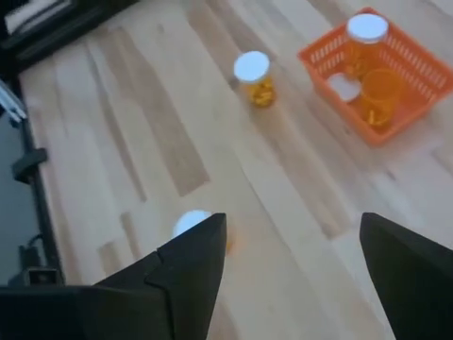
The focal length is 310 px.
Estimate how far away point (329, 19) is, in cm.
45.3
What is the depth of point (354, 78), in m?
0.40
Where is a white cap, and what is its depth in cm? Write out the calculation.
Location: (368, 25)
Edges: (346, 28), (388, 28)
Span in the image = 388 - 346 = 42 px
Actual span ≈ 4.5 cm
Depth = focal length × actual span / span in the image = 310 × 4.5 / 42 = 33.2 cm
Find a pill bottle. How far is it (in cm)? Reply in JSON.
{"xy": [252, 62], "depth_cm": 37.1}
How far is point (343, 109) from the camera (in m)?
0.35
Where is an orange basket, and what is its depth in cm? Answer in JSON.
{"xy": [432, 80], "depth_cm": 34.4}
